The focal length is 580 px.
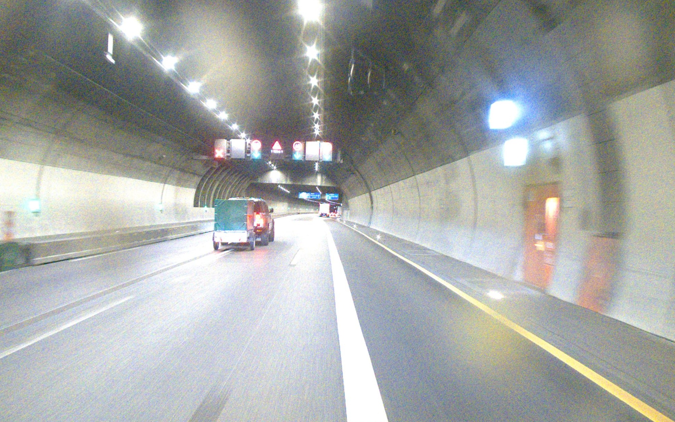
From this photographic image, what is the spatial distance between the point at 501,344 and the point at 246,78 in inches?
1069

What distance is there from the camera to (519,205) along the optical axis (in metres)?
13.3

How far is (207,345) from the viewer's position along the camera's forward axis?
6441mm

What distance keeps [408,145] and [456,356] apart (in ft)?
64.0

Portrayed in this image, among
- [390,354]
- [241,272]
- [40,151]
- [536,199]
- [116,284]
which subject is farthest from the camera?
[40,151]

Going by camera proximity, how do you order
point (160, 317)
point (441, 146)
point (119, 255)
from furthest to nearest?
point (441, 146) → point (119, 255) → point (160, 317)

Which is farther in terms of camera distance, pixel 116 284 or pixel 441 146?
pixel 441 146

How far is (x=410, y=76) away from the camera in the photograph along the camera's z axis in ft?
58.1

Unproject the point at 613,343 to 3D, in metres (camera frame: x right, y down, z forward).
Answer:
(3.04, 1.39, 6.40)

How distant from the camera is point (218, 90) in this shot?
110 feet

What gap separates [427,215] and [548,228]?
13.7 m

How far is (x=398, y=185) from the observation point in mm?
33212

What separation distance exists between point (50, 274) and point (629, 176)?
11.5m

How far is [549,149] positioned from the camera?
36.5 feet

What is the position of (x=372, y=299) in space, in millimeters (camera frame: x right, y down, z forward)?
(597, 1418, 9803)

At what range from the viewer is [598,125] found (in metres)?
8.76

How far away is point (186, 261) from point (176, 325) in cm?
914

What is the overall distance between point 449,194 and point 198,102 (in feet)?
62.4

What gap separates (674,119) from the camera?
715 cm

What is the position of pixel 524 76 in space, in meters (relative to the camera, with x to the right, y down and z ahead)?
(3.52, -2.41, 10.90)

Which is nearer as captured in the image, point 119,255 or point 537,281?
point 537,281

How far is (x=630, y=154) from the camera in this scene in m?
8.30
